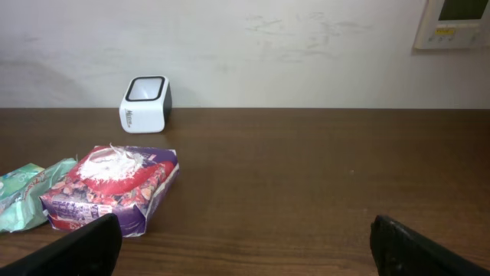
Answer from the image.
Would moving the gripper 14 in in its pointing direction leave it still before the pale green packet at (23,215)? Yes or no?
No
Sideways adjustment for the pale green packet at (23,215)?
Left: 9.9 in
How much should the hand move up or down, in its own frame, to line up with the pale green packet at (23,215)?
Down: 5.0 in
